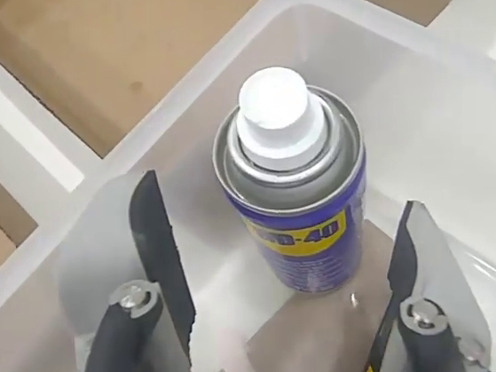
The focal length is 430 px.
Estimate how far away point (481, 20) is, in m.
0.246
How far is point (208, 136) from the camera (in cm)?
14.4
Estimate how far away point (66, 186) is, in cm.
24.8
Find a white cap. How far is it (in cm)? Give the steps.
Pixel: (279, 123)
Endpoints: (281, 67), (281, 170)
Span in pixels = 170 - 67 = 103 px
True span ~ 2.5 cm
Depth = focal length * true span / span in pixels = 430 * 2.5 / 103 = 10.4 cm
